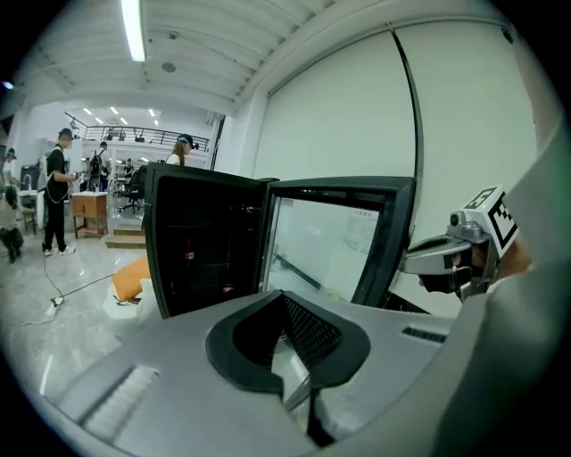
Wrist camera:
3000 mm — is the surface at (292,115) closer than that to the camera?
Yes.
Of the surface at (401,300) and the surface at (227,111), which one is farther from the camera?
The surface at (227,111).
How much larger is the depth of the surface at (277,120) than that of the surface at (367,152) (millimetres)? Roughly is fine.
Roughly 729 mm.
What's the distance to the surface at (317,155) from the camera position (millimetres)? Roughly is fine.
Roughly 909 mm.
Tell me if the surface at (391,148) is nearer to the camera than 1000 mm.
Yes.
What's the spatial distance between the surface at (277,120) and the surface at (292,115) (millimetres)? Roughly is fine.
Roughly 299 mm.
